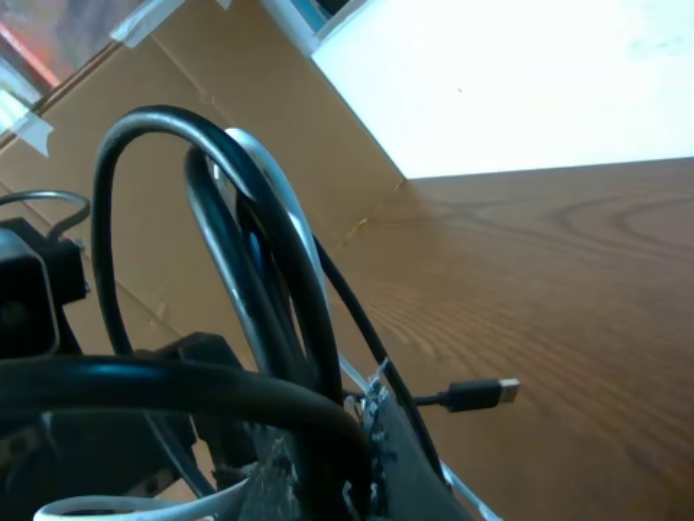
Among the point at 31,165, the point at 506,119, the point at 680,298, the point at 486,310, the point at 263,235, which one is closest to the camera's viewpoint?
the point at 263,235

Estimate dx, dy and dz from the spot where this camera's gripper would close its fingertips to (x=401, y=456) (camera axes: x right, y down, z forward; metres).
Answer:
(0.011, -0.007, -0.029)

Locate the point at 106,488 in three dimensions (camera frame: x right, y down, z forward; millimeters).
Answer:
(-97, 92, 186)

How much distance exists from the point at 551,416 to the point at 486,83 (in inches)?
18.85

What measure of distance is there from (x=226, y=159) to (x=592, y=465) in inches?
15.51

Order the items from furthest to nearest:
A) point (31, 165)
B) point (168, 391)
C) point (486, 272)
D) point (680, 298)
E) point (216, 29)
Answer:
point (216, 29)
point (31, 165)
point (486, 272)
point (680, 298)
point (168, 391)

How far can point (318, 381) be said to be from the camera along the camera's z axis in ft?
0.294

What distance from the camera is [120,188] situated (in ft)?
2.896

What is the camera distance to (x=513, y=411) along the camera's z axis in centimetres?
44.8

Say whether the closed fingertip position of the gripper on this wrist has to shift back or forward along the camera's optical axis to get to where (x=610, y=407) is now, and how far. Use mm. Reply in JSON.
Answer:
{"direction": "forward", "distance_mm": 295}

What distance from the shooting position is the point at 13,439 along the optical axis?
15.9 centimetres

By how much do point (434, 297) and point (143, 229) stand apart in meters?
0.584

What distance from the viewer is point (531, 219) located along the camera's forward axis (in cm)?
66.3

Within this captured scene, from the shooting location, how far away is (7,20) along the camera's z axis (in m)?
0.794

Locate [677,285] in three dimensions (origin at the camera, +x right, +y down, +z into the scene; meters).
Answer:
(0.299, 0.023, 0.433)

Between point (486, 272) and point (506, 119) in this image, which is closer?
point (486, 272)

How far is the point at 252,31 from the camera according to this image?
3.101ft

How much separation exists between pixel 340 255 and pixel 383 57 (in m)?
0.416

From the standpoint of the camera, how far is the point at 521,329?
1.711ft

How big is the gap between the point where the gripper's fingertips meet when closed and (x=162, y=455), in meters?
0.144

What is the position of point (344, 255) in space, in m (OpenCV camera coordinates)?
(-0.005, -0.011, 1.023)

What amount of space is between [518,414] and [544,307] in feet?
0.441

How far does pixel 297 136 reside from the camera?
39.56 inches

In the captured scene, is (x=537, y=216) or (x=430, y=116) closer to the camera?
(x=537, y=216)

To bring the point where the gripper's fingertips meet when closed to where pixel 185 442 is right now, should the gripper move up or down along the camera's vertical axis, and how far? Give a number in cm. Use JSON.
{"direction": "down", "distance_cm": 5.0}

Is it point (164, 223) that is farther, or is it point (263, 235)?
point (164, 223)

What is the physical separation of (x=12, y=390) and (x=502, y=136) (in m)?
0.783
